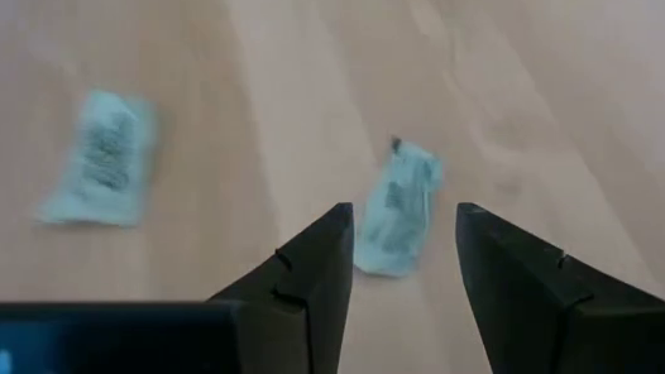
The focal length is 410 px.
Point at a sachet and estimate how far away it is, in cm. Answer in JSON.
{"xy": [400, 212], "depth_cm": 16.6}
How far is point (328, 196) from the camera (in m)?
0.168
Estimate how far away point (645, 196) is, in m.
0.186
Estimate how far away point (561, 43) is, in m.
0.231
